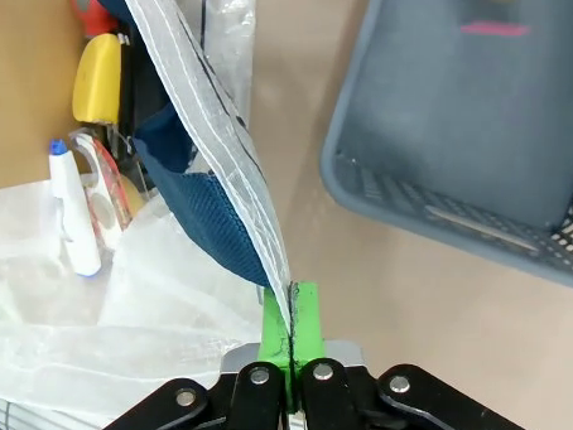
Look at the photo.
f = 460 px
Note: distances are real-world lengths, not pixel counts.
Measure the spot at pixel (x=323, y=83) to the spot at pixel (x=323, y=295), straight line. Reply in plain English. That's roughly 16.4 cm.
Report the point-to-point distance between the white tube at pixel (x=73, y=217) and the spot at pixel (x=509, y=215). Reply in plain English. roughly 32.8 cm
distance the spot at pixel (x=454, y=420) and the spot at pixel (x=485, y=17)
Reply in plain English. Around 32.2 cm.
